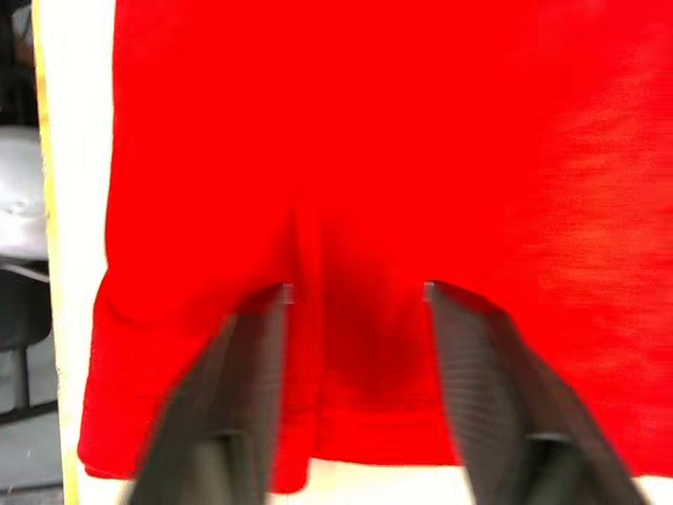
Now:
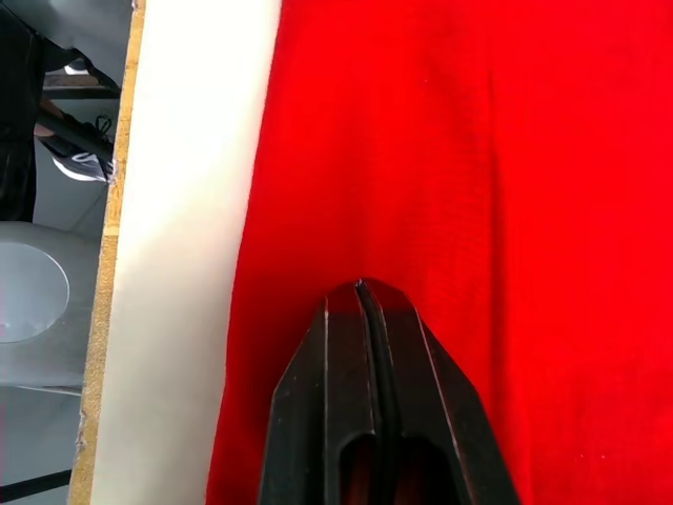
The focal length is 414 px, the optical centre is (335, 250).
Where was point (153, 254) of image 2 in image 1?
[55, 53]
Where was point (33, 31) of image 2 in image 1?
out of view
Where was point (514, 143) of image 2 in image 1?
out of view
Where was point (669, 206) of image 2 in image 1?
out of view
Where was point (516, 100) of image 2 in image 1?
out of view
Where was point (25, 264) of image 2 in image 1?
[28, 161]
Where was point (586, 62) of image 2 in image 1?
out of view
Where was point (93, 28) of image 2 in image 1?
out of view
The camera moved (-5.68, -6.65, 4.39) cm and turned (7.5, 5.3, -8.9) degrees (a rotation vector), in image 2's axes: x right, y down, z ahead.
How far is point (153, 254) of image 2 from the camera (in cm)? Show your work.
Same point in image 1: (55, 53)
Lens distortion: small
Corrected for the turn = (55, 53) rotated by (-7.5, -5.3, 8.9) degrees = (46, 62)
Shift in y = 62 - 254 = -192 px
Pixels from centre = 62 - 250 = -188 px
Depth = (focal length * move down - pixels from centre * move ahead) / shift = (414 * (-6.65) - (-188) * 4.39) / (-192) = (-2753.1 - (-825.32)) / (-192) = -1927.78 / (-192) = 10.0 cm
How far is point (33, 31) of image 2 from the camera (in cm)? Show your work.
Same point in image 1: out of view, so can't triangulate
Depth ~ 27.0 cm
